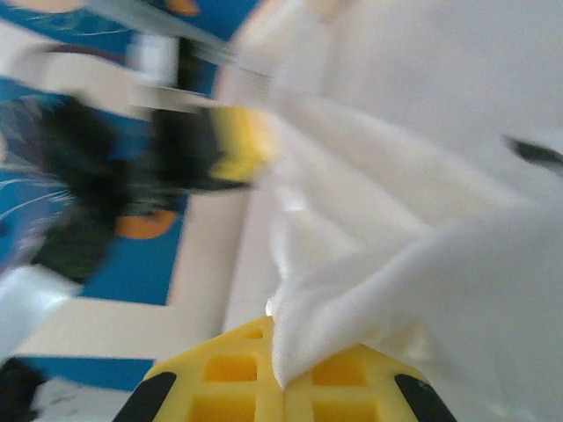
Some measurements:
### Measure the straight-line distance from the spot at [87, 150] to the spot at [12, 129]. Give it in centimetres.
56.7 centimetres

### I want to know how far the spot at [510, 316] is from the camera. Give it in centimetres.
26.7 centimetres

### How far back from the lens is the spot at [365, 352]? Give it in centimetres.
7.2 centimetres

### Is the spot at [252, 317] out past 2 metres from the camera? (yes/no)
No

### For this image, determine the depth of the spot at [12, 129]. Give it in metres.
0.687 metres

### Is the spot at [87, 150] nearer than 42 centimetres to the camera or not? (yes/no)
Yes

